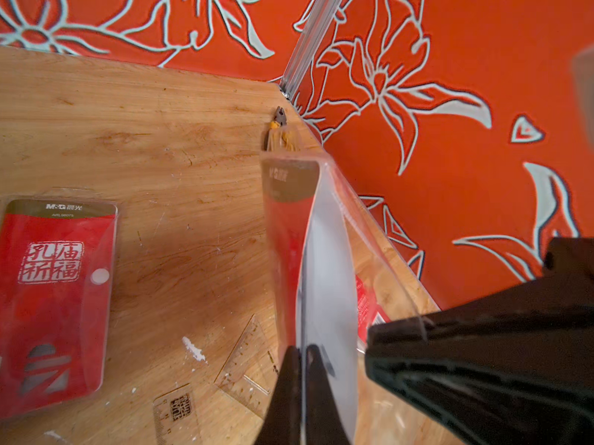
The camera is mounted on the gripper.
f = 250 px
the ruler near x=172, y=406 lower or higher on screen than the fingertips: lower
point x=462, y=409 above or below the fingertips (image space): below
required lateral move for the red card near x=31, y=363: left
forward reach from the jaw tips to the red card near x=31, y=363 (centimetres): 5.2
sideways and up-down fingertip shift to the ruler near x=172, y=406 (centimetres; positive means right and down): -10.8, 13.8
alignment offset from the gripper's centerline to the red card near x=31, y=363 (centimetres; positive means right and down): -19.1, 7.9
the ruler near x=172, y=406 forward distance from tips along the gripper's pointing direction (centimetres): 5.6
